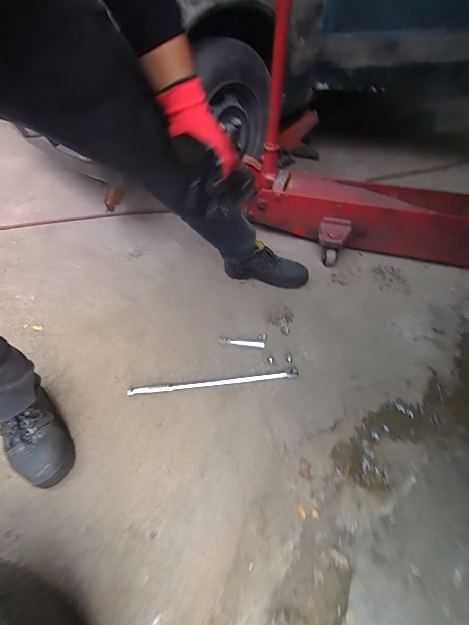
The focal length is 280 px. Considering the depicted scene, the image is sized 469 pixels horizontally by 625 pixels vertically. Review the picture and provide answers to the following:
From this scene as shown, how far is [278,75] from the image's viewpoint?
0.715m

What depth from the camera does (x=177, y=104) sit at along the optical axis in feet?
1.204

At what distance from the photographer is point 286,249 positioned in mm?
1004

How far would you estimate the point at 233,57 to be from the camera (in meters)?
0.846

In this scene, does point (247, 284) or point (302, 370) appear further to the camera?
point (247, 284)

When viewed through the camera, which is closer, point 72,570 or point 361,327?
point 72,570

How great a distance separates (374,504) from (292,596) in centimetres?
21.8

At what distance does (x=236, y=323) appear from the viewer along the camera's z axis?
2.739 ft

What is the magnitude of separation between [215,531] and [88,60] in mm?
806

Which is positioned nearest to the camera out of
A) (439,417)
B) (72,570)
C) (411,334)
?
(72,570)

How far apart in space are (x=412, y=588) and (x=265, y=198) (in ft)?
3.257

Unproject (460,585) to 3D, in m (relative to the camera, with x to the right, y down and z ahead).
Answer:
(0.372, 0.450, 0.457)

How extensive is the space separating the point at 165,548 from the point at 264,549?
18.3 centimetres

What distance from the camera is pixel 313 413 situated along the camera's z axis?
65.9cm

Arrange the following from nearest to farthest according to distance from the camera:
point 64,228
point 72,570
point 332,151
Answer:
point 72,570
point 64,228
point 332,151

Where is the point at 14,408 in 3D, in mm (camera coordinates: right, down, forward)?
(-412, 180, 518)

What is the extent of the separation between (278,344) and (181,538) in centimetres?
47.2

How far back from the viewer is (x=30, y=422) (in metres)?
0.589

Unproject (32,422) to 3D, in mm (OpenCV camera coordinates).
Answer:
(-431, 235, 591)

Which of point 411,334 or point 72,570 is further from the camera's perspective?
point 411,334

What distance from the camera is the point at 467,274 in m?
0.946

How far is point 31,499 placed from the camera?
573 mm

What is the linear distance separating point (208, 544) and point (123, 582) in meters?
0.156
